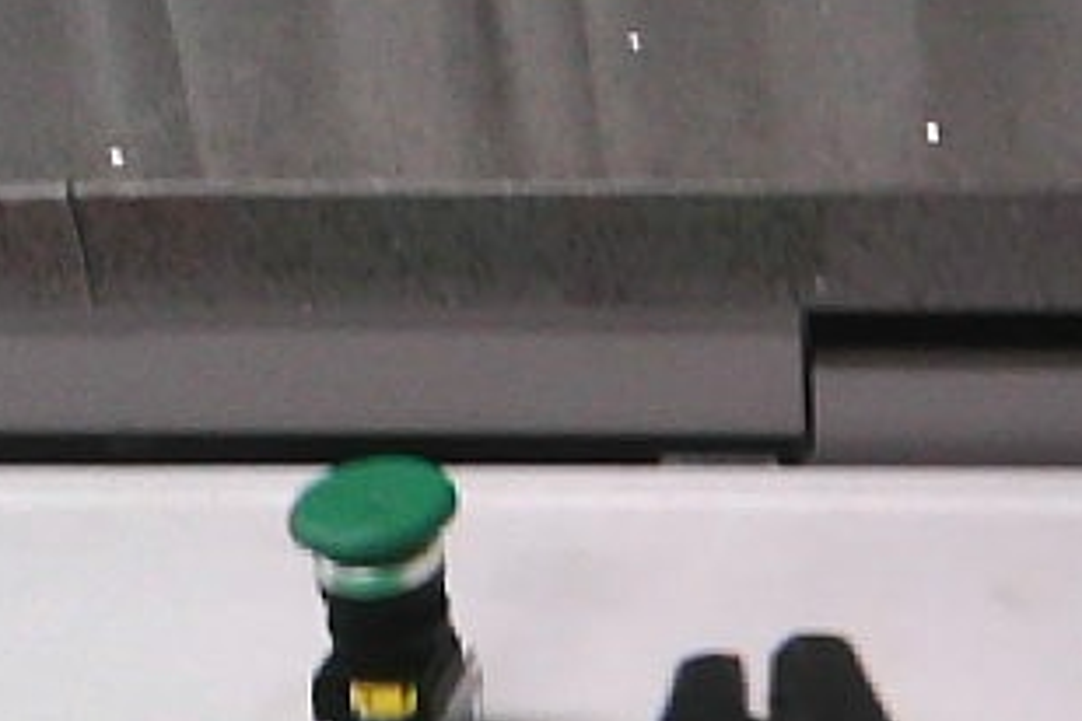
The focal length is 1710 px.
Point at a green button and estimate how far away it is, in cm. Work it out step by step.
Pixel: (376, 512)
Edges: (295, 511), (453, 511)
Size in pixels = 453 − 295 = 158 px
True size ≈ 3.5 cm
Depth = focal length × true size / size in pixels = 1710 × 3.5 / 158 = 37.9 cm
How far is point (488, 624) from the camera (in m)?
0.482
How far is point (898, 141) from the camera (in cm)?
54.2
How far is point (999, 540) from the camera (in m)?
0.509
